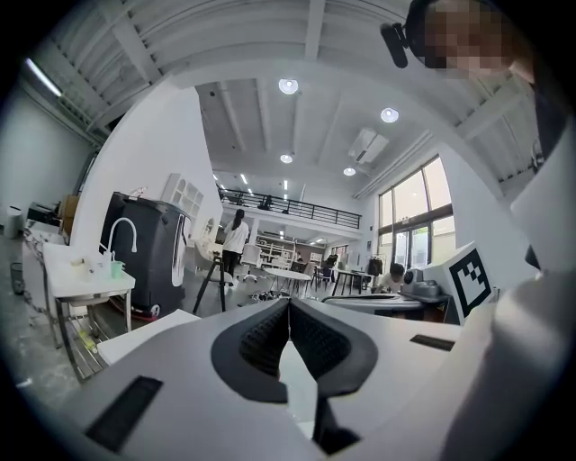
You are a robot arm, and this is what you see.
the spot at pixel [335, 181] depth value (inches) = 223
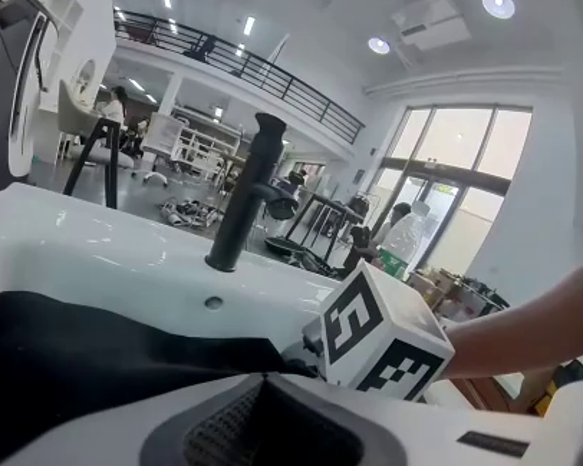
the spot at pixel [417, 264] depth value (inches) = 153
